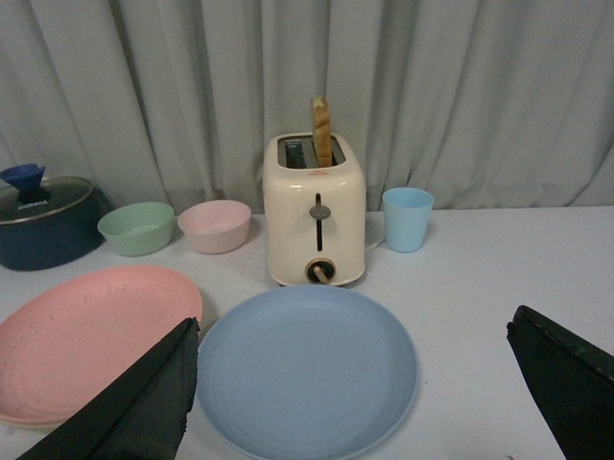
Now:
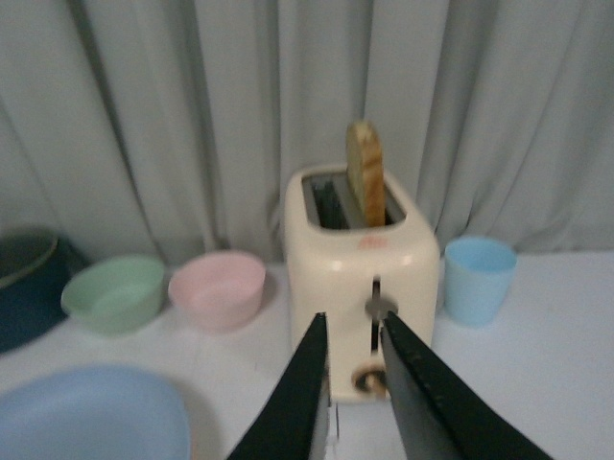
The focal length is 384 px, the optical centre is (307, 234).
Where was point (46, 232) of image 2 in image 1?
[83, 181]
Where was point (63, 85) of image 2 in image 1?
[105, 67]
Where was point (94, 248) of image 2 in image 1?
[120, 197]
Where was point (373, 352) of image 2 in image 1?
[319, 248]
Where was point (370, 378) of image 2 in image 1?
[317, 267]
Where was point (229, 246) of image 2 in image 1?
[224, 198]
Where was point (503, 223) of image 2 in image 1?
[435, 182]
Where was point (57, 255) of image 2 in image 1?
[93, 197]
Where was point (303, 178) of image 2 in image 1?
[279, 139]
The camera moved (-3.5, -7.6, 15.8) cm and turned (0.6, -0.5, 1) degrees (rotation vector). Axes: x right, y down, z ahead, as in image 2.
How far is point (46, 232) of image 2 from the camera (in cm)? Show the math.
In image 1: (83, 181)
Lens distortion: small
Without the rotation = (83, 181) rotated by (-0.6, 0.5, -1) degrees = (87, 189)
Disparity in y = 189 - 232 = -43 px
Pixels from centre = 189 - 234 = -45 px
Depth = (focal length × move down - pixels from centre × move ahead) / disparity = (384 × (-7.6) - (-45) × 15.8) / (-43) = (-2918.4 - (-711)) / (-43) = -2207.4 / (-43) = 51.3 cm
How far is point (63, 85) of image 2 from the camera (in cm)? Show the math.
In image 1: (105, 67)
Lens distortion: small
Without the rotation = (105, 67) rotated by (-0.6, 0.5, -1) degrees = (107, 76)
Disparity in x = 107 - 63 = 44 px
Pixels from centre = 107 - 307 = -200 px
Depth = (focal length × move right - pixels from centre × move ahead) / disparity = (384 × (-3.5) - (-200) × 15.8) / 44 = (-1344 - (-3160)) / 44 = 1816 / 44 = 41.3 cm
